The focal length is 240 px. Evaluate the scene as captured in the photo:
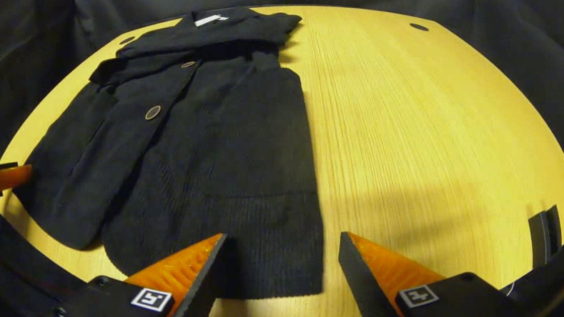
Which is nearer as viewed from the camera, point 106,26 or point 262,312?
point 262,312

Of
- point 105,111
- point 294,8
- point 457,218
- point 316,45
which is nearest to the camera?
point 457,218

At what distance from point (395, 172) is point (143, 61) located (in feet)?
1.307

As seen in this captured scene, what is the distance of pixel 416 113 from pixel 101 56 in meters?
0.805

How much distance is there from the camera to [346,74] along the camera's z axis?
11.63 inches

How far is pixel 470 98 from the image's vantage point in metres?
0.272

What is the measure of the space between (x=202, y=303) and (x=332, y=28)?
0.525m

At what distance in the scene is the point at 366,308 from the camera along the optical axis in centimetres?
8.8

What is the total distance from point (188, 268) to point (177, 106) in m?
0.207

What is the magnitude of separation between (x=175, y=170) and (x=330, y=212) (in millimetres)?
132

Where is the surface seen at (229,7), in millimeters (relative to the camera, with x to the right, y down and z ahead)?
(-197, -665, 719)

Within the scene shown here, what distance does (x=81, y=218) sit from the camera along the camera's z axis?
15.5 centimetres

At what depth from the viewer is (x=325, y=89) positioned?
0.273 meters

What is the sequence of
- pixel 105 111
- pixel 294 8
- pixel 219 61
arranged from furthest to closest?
pixel 294 8 → pixel 219 61 → pixel 105 111

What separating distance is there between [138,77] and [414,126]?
0.391 metres

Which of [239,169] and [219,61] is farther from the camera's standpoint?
[219,61]

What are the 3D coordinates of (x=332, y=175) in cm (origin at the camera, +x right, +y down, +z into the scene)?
(4.2, 1.5, 18.9)

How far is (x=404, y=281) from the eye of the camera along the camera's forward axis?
0.083m

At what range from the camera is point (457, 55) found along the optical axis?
0.375m

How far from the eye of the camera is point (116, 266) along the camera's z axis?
13.4 cm

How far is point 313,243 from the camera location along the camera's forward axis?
5.85 inches

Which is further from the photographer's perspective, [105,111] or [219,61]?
[219,61]

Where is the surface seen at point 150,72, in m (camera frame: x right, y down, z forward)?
(-0.202, -0.154, 0.302)
